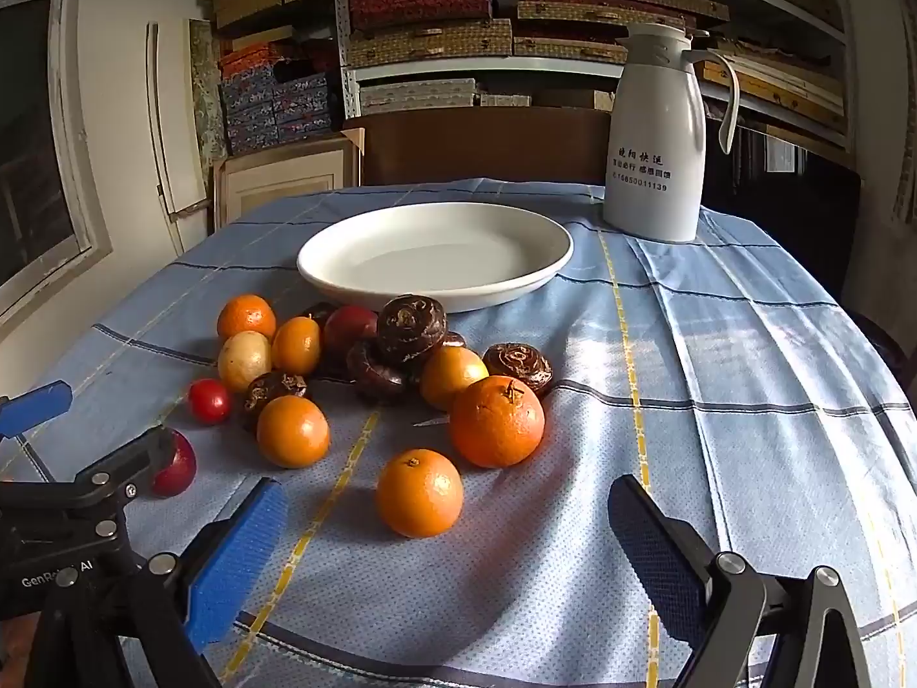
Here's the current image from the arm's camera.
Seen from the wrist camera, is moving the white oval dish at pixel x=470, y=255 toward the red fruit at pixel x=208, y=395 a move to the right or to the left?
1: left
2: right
1
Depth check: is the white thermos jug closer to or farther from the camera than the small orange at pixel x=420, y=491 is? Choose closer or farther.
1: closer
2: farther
2
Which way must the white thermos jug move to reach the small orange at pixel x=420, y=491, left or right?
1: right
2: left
2
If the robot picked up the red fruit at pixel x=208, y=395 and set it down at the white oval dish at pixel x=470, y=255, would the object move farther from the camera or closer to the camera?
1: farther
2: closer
1
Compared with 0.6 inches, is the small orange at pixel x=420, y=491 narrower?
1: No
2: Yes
1
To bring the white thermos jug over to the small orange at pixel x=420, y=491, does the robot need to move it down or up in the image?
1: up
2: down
2
